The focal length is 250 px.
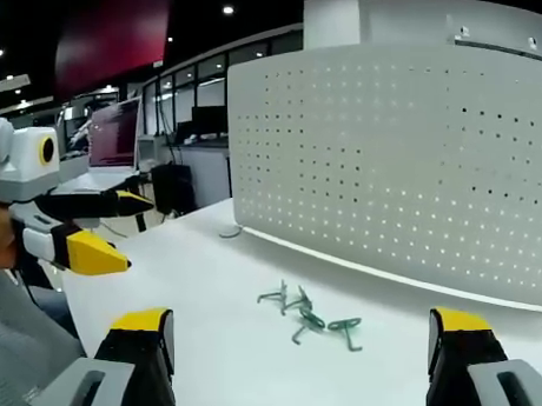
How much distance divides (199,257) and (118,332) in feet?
1.332

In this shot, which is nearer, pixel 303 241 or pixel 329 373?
pixel 329 373

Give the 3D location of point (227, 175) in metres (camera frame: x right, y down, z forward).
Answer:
(-0.407, -0.252, 2.311)

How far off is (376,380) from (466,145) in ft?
1.012

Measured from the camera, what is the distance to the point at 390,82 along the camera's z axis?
0.286 metres

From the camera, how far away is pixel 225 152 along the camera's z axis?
88.38 inches

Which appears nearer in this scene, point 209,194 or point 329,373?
point 329,373

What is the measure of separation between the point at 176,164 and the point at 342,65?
2.691m

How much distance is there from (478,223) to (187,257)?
50.8cm

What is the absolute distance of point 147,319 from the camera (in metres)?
0.093

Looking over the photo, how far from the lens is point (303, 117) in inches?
15.54

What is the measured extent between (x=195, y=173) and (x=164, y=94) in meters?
3.820

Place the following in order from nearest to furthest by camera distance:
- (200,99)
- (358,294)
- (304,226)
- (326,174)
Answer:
1. (358,294)
2. (326,174)
3. (304,226)
4. (200,99)

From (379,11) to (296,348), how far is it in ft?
10.525

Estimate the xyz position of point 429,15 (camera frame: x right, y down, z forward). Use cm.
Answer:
(163.8, -205.2, 169.6)

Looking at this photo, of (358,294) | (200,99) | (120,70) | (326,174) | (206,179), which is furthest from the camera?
(200,99)

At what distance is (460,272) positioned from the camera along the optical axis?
0.286m

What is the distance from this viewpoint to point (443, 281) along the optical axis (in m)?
0.308

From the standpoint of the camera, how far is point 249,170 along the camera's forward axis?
513mm

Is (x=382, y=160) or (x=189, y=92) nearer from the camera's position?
(x=382, y=160)

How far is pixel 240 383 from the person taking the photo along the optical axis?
0.217m

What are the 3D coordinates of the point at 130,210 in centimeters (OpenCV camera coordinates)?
(-16.5, 0.9, 25.8)

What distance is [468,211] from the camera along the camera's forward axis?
0.858ft
